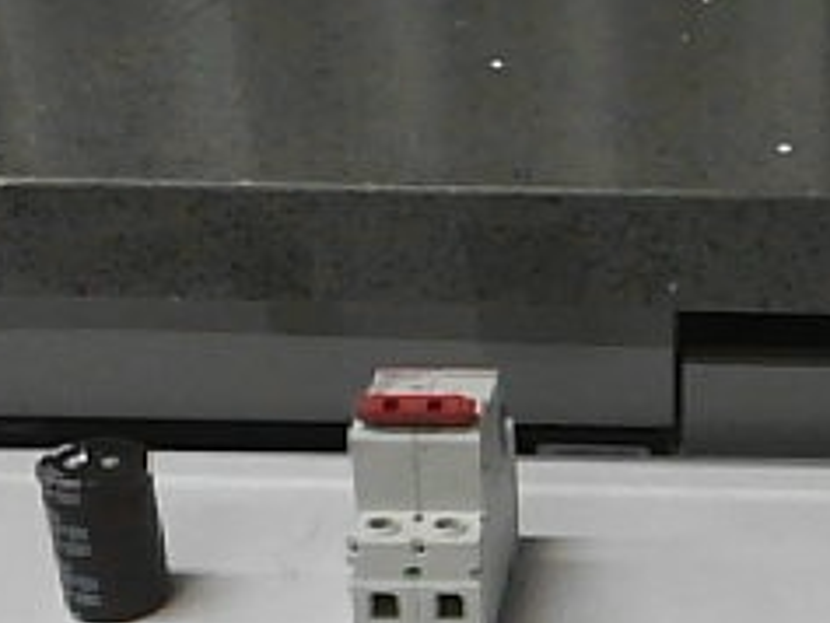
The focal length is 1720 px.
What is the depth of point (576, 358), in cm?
57.9
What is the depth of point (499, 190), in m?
0.53
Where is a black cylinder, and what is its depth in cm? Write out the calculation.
Location: (99, 530)
Edges: (87, 441), (123, 620)
Apparent size = sqrt((123 - 87)**2 + (620 - 441)**2) = 183 px
Actual size ~ 5.1 cm
Depth = focal length * actual size / apparent size = 1720 * 5.1 / 183 = 47.9 cm
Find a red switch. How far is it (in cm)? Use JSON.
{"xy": [429, 523], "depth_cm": 45.6}
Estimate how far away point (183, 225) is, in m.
0.54
